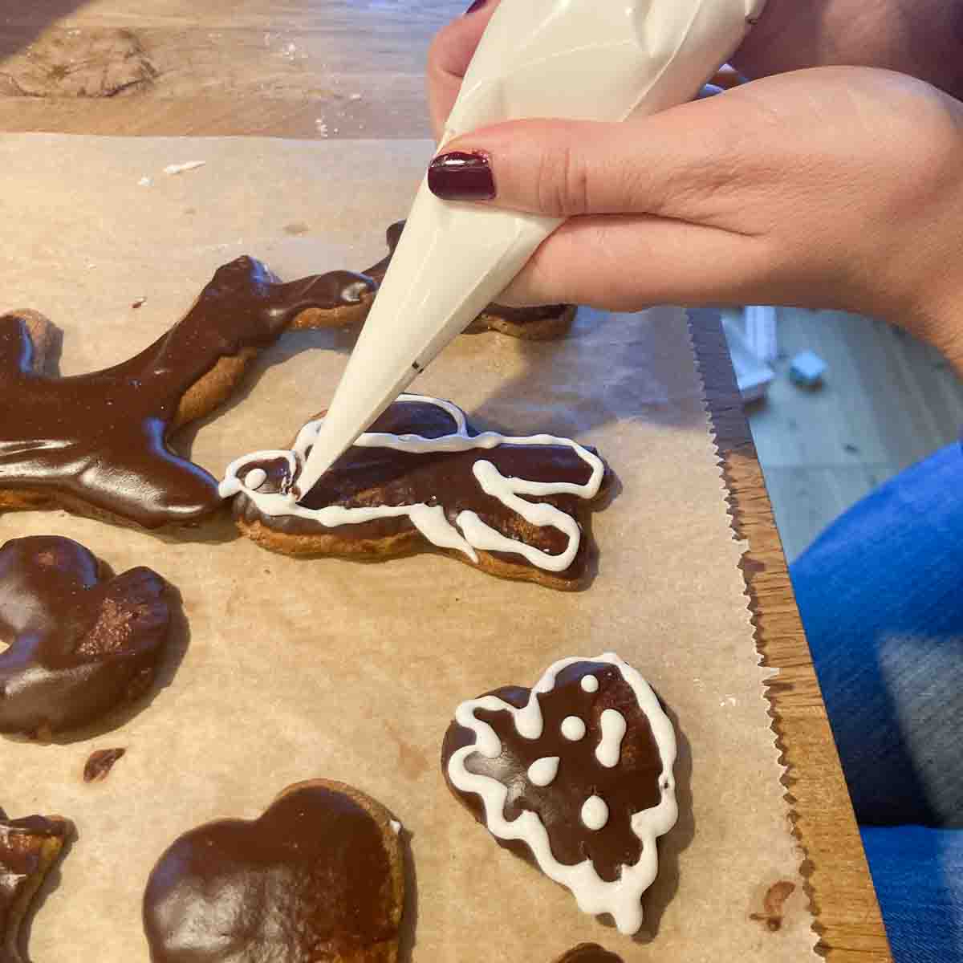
**Question:** teleop here, will the heart-shaped gingerbread cookie near (573, 778) fit between the pads at 12 centimeters open?
A. Yes B. No
**Answer:** A

**Question:** So how far away from us is the heart-shaped gingerbread cookie near (573, 778) in this picture?
A. 17.8 centimeters B. 30.7 centimeters C. 10.3 centimeters
**Answer:** B

